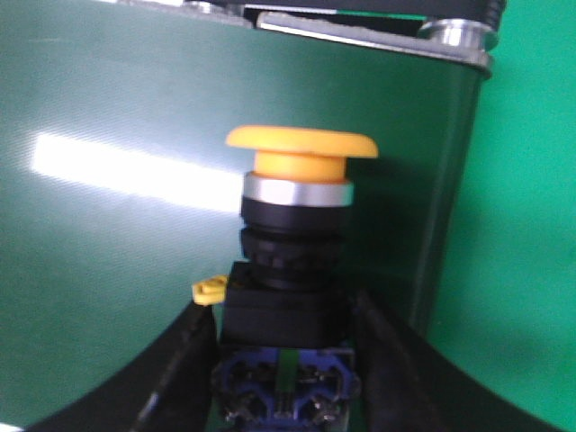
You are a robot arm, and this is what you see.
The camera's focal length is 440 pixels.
The range from the camera to the point at (x=419, y=405) is 6.5 centimetres.
Of the point at (x=151, y=103) and the point at (x=467, y=275), nearest the camera position is the point at (x=151, y=103).
By my estimate, the point at (x=179, y=234) is 15.8 centimetres from the camera.
Between the point at (x=545, y=174) and the point at (x=144, y=37), the lens is nearest to the point at (x=144, y=37).
Straight-line distance, the point at (x=545, y=174) to the point at (x=419, y=405): 19.9 centimetres.
The distance from the camera to the point at (x=563, y=73) comes out to 22.4 centimetres.
The point at (x=144, y=37) lies at a distance from the point at (x=467, y=275) of about 18.2 centimetres.
The point at (x=563, y=73) and the point at (x=179, y=234) sit about 20.4 centimetres from each other.
